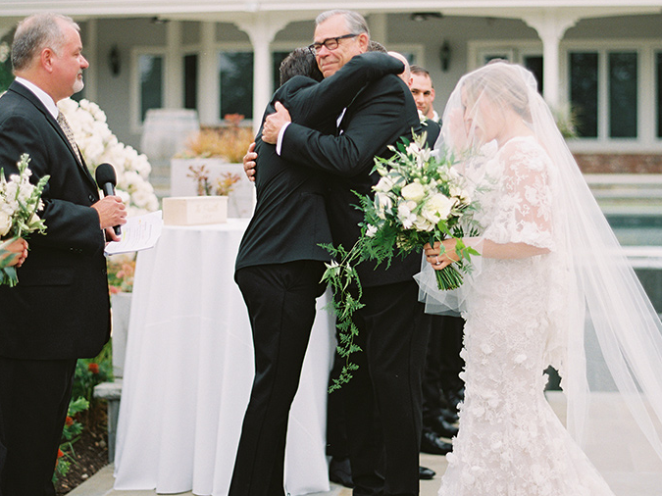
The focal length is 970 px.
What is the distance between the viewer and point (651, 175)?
17.6 metres

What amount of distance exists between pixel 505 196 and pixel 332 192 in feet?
2.77

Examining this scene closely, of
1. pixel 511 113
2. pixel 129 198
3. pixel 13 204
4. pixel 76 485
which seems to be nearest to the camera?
pixel 13 204

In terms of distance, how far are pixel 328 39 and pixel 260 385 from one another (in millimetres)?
1530

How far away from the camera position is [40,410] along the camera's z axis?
3734 millimetres

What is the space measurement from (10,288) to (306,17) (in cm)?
1417

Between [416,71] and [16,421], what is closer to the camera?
[16,421]

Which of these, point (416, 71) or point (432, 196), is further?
point (416, 71)

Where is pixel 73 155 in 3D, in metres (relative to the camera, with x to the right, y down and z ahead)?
(-1.00, -0.36, 3.81)

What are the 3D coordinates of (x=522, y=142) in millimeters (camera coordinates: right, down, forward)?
(767, -423, 3853)

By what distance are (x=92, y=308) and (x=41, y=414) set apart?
44cm

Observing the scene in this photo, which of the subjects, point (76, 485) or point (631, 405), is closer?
point (631, 405)

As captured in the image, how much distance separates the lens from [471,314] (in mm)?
4075

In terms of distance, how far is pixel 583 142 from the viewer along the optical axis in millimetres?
18224

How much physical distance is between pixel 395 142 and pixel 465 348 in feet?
3.09

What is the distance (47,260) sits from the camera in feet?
12.2

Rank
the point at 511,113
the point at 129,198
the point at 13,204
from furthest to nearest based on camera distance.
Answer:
1. the point at 129,198
2. the point at 511,113
3. the point at 13,204

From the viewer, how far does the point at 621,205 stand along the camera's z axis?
15.7 metres

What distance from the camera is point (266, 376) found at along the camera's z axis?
4225 millimetres

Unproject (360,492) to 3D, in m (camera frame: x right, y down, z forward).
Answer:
(0.14, 1.13, 4.49)

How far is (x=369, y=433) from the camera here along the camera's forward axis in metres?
4.50

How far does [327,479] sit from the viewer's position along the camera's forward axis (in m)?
5.14

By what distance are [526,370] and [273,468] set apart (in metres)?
1.23
